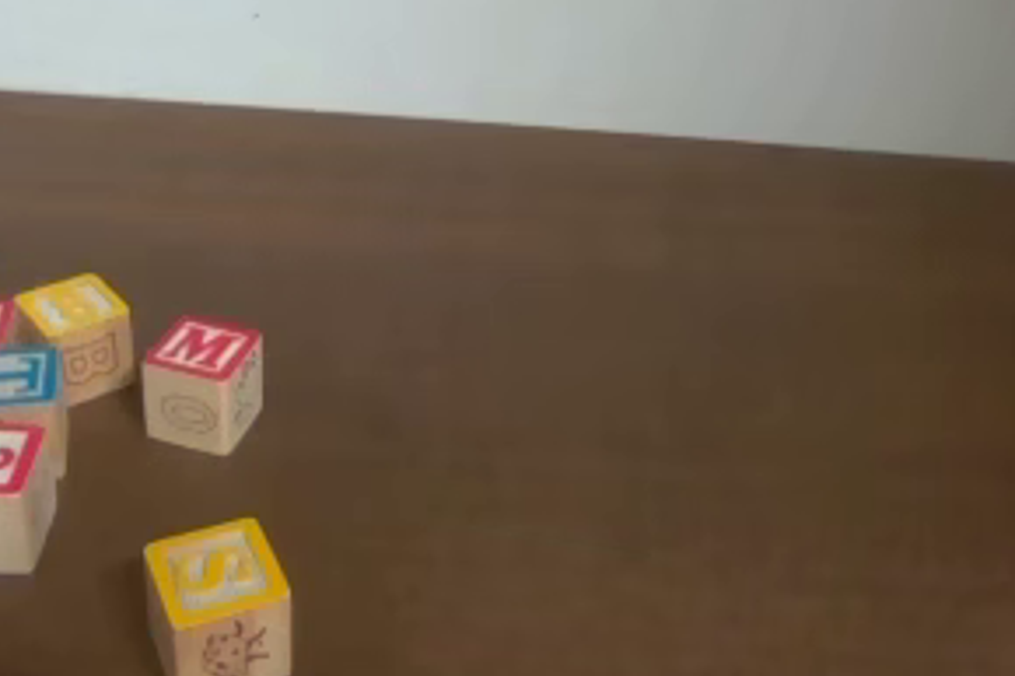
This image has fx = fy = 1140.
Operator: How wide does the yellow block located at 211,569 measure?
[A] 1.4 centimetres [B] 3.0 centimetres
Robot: B
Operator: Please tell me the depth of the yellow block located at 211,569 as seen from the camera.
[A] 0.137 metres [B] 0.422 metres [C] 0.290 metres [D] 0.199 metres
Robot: C
